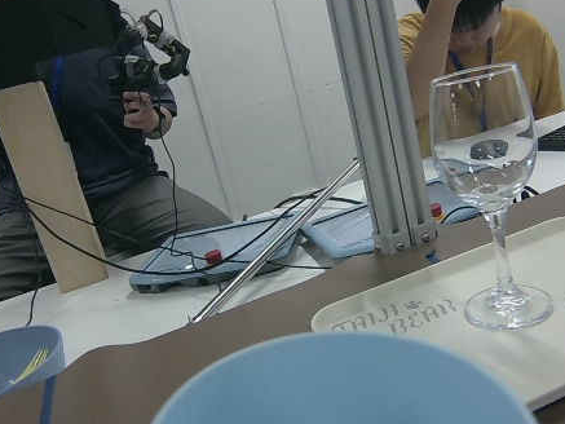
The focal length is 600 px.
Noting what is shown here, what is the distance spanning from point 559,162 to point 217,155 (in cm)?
158.3

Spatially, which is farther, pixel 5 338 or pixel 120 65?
pixel 120 65

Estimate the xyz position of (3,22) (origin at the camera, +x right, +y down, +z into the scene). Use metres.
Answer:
(-0.485, -0.329, 1.053)

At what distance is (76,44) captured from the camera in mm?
1095

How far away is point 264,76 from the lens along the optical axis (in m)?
2.518

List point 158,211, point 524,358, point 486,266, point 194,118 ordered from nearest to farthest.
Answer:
point 524,358 < point 486,266 < point 158,211 < point 194,118

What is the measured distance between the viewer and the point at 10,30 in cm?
105.8

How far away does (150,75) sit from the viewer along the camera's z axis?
1245 mm

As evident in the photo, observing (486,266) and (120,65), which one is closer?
(486,266)

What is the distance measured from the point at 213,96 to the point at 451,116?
6.937ft

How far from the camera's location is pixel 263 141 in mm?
2571

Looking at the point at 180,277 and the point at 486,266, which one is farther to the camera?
the point at 180,277

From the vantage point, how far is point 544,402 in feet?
1.207

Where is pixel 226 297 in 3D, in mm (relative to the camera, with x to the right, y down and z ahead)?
(-80, 124, 872)

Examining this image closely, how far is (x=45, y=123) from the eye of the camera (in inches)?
43.60

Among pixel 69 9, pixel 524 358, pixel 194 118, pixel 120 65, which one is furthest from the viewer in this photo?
pixel 194 118

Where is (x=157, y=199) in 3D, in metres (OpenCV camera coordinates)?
(-0.302, -0.030, 1.455)

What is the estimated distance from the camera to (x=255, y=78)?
250.6cm

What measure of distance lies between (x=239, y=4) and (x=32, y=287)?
4.990 feet

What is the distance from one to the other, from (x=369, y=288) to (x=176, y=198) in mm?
924

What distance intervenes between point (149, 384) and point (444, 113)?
338 millimetres

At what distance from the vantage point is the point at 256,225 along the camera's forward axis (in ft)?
3.795

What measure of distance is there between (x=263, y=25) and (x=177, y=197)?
1.267m
